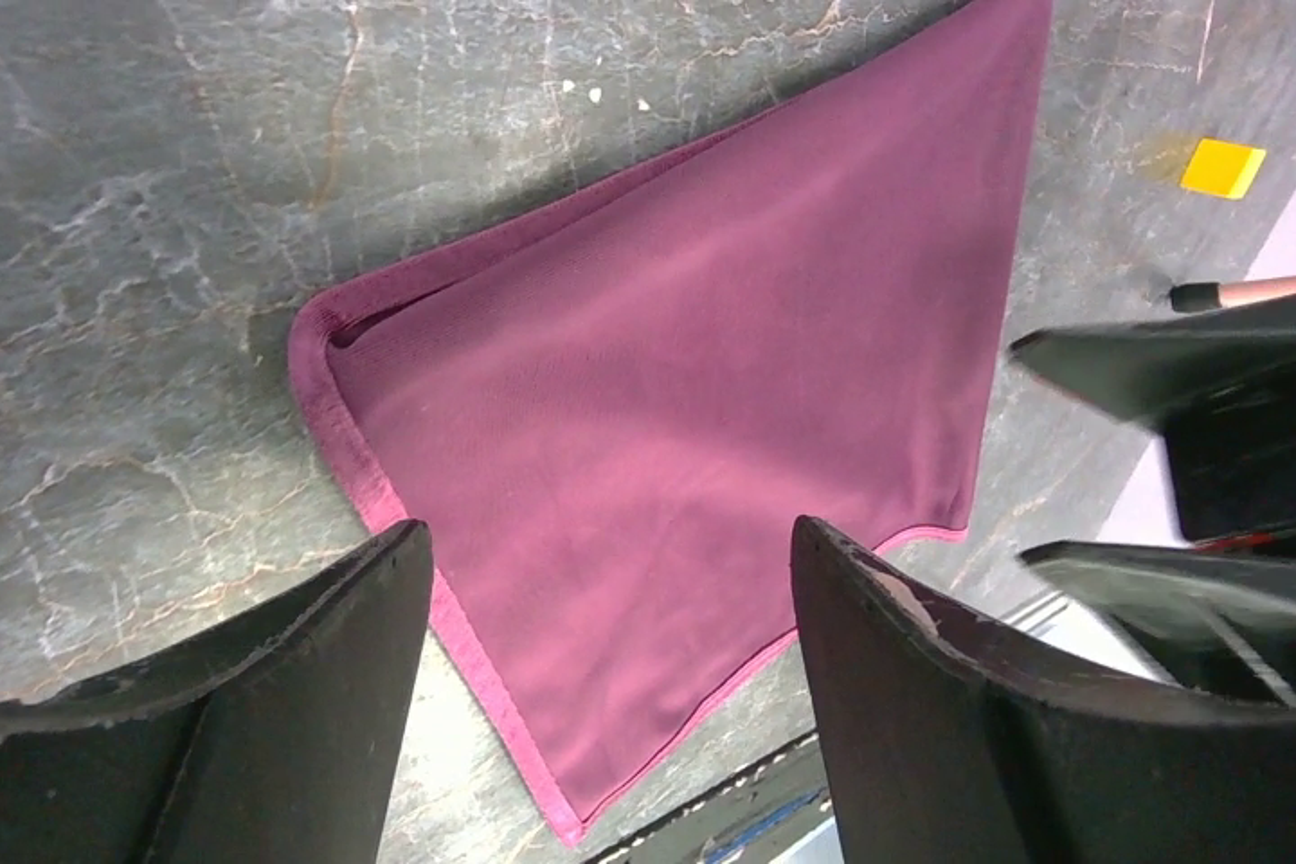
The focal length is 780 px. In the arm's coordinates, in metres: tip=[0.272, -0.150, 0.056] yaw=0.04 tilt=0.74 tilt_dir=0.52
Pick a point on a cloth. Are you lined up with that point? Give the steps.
Cloth: at (670, 368)
Where the gripper would land, going straight down: (480, 431)
Error right in the image ≈ 0.060 m
Error up in the image ≈ -0.004 m
Image right, in the arm's axes = (cos(yaw), sin(yaw)) = (cos(0.04), sin(0.04)) = (0.999, 0.040)
Image up, in the arm's axes = (-sin(yaw), cos(yaw)) = (-0.040, 0.999)
Move = error right * image right + error up * image up = 0.060 * (0.999, 0.040) + (-0.004) * (-0.040, 0.999) = (0.060, -0.002) m
New position = tip + move = (0.272, -0.150) + (0.060, -0.002) = (0.332, -0.152) m
Length of the move = sqrt(0.060^2 + (-0.002)^2) = 0.060 m
Lined up (within 0.02 m)? 0.060 >= 0.02, so no
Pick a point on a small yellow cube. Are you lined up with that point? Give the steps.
Small yellow cube: at (1223, 166)
Where the gripper would land, going straight down: (480, 431)
Error right in the image ≈ 0.439 m
Error up in the image ≈ -0.005 m (as if seen from straight overhead; perspective puts the point's pixel above the landing spot)
Image right, in the arm's axes = (cos(yaw), sin(yaw)) = (cos(0.04), sin(0.04)) = (0.999, 0.040)
Image up, in the arm's axes = (-sin(yaw), cos(yaw)) = (-0.040, 0.999)
Move = error right * image right + error up * image up = 0.439 * (0.999, 0.040) + (-0.005) * (-0.040, 0.999) = (0.439, 0.013) m
New position = tip + move = (0.272, -0.150) + (0.439, 0.013) = (0.711, -0.137) m
Length of the move = sqrt(0.439^2 + 0.013^2) = 0.439 m
Lined up (within 0.02 m)? 0.439 >= 0.02, so no
